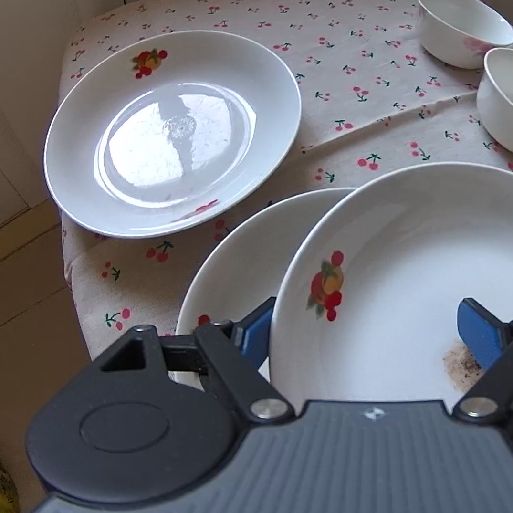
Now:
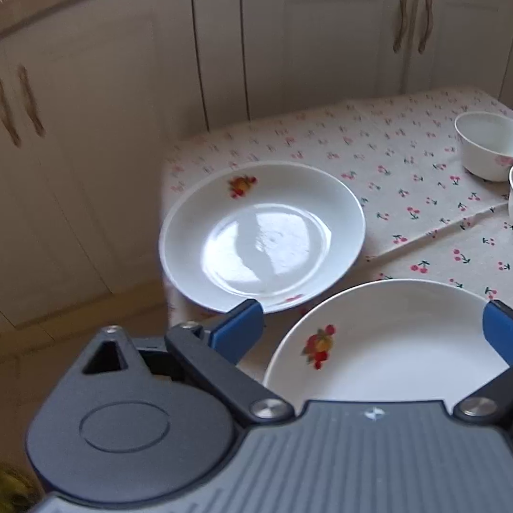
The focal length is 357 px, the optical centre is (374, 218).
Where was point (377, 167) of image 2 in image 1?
[317, 38]
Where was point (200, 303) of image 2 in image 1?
[83, 224]
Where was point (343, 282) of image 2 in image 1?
[272, 181]
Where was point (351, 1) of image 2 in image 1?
out of view
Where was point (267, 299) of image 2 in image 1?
[174, 210]
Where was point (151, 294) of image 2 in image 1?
hidden
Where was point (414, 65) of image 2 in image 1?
out of view
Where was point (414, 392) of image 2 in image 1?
[367, 332]
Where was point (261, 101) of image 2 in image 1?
out of view
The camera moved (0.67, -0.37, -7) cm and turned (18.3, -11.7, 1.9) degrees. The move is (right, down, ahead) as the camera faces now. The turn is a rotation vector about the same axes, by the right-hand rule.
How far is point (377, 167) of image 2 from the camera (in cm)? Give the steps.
Same point in image 1: (317, 38)
Lens distortion: too large to triangulate
Depth by eye ≈ 42.1 cm
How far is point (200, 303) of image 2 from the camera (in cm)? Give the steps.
Same point in image 1: (83, 224)
Lens distortion: too large to triangulate
Depth by eye ≈ 22.7 cm
